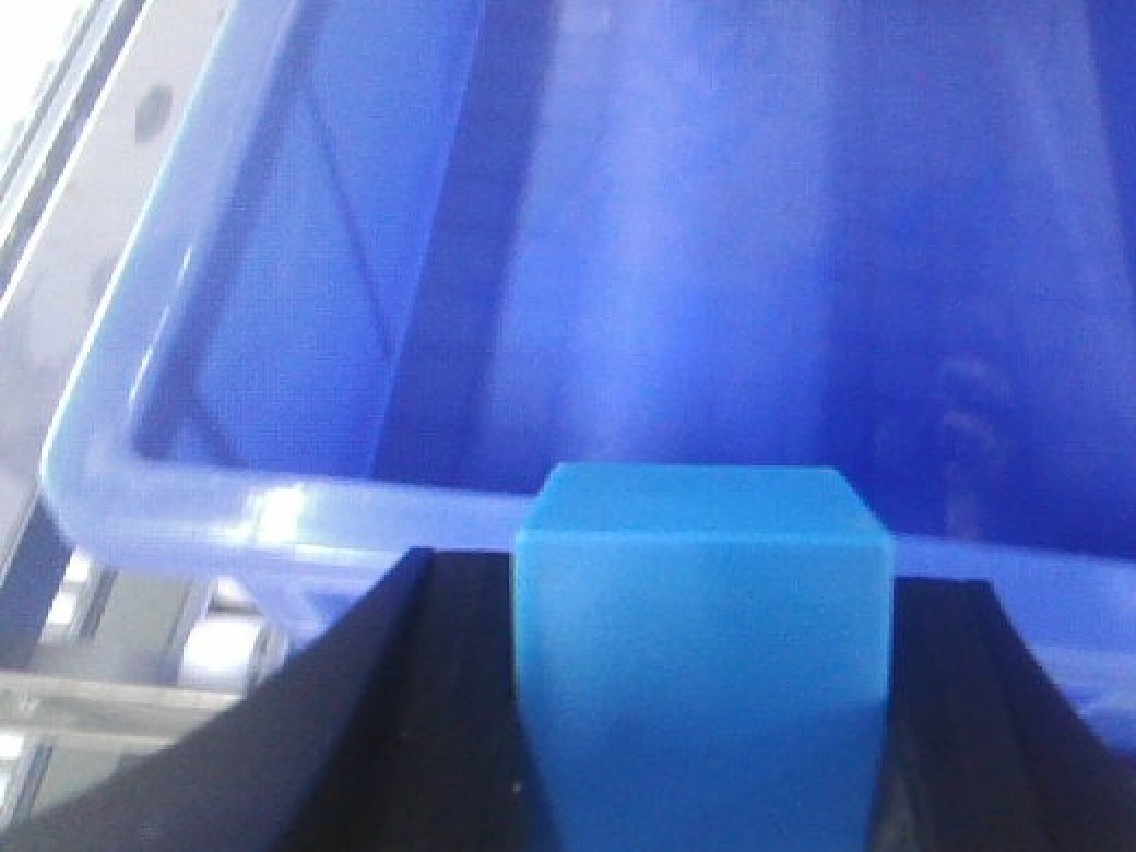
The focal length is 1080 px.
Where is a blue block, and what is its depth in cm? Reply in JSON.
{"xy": [702, 608], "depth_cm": 9.7}
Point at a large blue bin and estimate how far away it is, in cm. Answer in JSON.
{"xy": [1001, 226], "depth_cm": 49.1}
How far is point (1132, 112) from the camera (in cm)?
50.2
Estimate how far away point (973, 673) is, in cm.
9.9
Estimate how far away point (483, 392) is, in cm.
41.9
